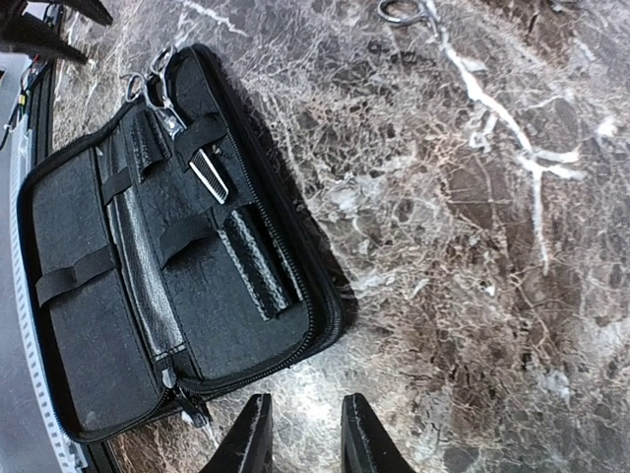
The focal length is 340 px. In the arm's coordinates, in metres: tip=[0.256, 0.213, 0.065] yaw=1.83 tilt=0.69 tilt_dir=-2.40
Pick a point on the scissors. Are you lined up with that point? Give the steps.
Scissors: pixel (158, 94)
Where the gripper would land, going straight down: (351, 369)
Offset right in the picture ≈ -0.134 m
Offset up in the picture ≈ 0.173 m
Picture right, in the arm's axes = (cos(yaw), sin(yaw)) = (cos(1.83), sin(1.83)) = (-0.256, 0.967)
Picture up, in the arm's axes = (-sin(yaw), cos(yaw)) = (-0.967, -0.256)
Move = offset right × picture right + offset up × picture up = -0.134 × (-0.256, 0.967) + 0.173 × (-0.967, -0.256) = (-0.133, -0.174) m
New position = tip + move = (0.256, 0.213) + (-0.133, -0.174) = (0.123, 0.039) m
Distance to move = √((-0.133)² + (-0.174)²) = 0.219 m
Lined up (within 0.02 m)? 0.219 ≥ 0.02, so no
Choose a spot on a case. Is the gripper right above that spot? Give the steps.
Case: pixel (149, 297)
Where the gripper would land, going straight down: (351, 369)
Offset right in the picture ≈ -0.120 m
Offset up in the picture ≈ 0.031 m
Picture right, in the arm's axes = (cos(yaw), sin(yaw)) = (cos(1.83), sin(1.83)) = (-0.256, 0.967)
Picture up, in the arm's axes = (-sin(yaw), cos(yaw)) = (-0.967, -0.256)
Move = offset right × picture right + offset up × picture up = -0.120 × (-0.256, 0.967) + 0.031 × (-0.967, -0.256) = (0.001, -0.124) m
New position = tip + move = (0.256, 0.213) + (0.001, -0.124) = (0.257, 0.089) m
Distance to move = √(0.001² + (-0.124)²) = 0.124 m
Lined up (within 0.02 m)? 0.124 ≥ 0.02, so no
